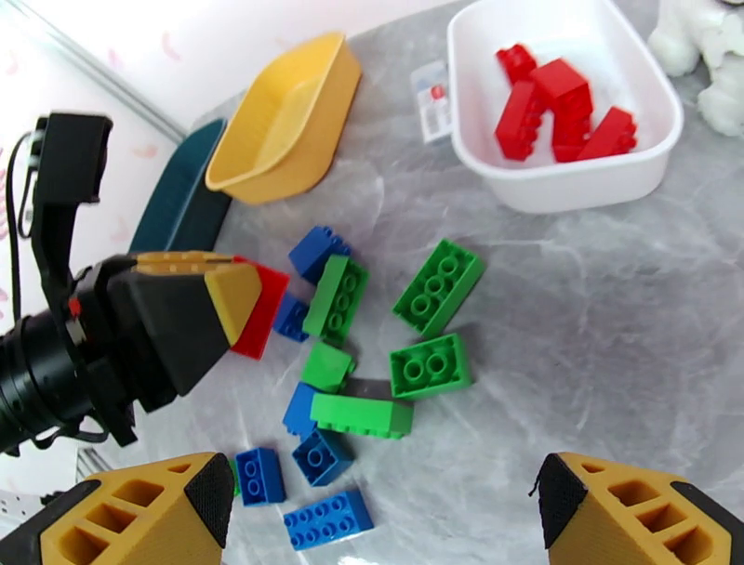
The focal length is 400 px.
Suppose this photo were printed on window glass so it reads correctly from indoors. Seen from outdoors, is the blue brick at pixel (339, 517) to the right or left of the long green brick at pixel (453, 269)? Right.
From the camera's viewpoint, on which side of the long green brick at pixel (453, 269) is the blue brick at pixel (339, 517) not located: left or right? Right.
